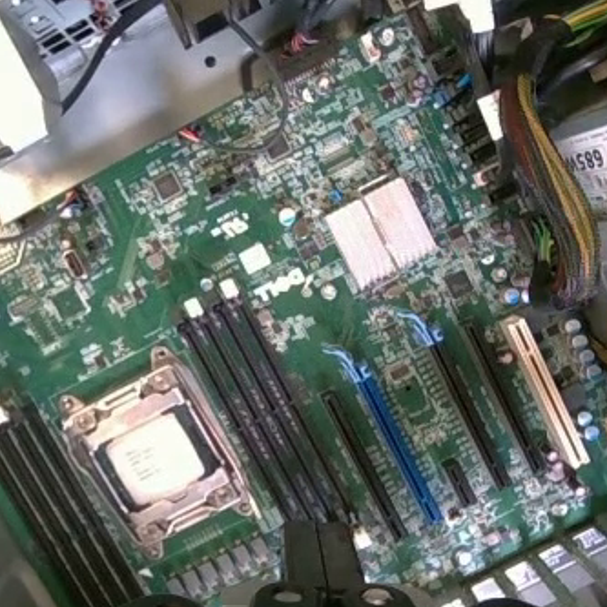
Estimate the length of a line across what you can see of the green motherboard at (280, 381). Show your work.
Real span ≈ 30.9 cm
Edges: (13, 530), (525, 246)
Span in pixels = √((525 − 13)² + (530 − 246)²) = 585 px
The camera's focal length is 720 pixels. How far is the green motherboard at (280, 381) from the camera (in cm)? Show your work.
Distance = focal length × real span ÷ span in pixels = 720 × 30.9 ÷ 585 = 38.0 cm
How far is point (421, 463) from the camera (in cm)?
38.3
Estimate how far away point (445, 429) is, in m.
0.381
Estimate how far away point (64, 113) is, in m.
0.340
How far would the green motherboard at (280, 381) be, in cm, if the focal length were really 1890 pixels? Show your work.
Distance = focal length × real span ÷ span in pixels = 1890 × 30.9 ÷ 585 = 99.8 cm
